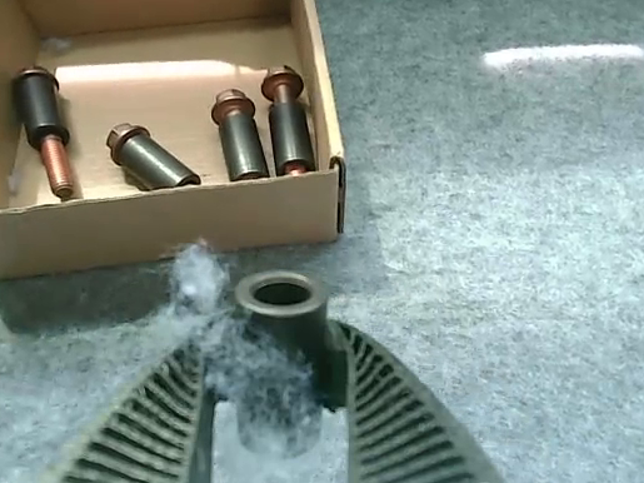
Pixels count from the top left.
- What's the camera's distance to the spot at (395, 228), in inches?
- It's 9.6 in away.
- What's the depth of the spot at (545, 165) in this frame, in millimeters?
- I'd say 261 mm.
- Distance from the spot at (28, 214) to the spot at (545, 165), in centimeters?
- Approximately 21.6 cm.
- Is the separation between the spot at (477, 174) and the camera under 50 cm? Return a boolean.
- true
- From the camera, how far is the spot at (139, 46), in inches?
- Around 11.8 in.
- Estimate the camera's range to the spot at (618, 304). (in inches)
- I'd say 8.9 in.
